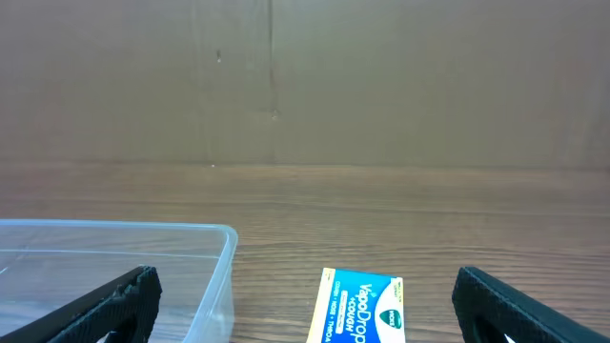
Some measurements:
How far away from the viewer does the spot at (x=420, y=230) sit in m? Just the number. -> 0.432
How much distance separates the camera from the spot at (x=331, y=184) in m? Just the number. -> 0.565
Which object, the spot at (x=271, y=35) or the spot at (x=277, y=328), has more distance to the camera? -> spot at (x=271, y=35)
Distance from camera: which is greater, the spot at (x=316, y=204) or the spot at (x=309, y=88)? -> spot at (x=309, y=88)
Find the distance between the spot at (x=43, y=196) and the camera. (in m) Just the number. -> 0.536
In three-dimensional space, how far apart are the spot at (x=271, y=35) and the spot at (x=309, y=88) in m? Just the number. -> 0.116
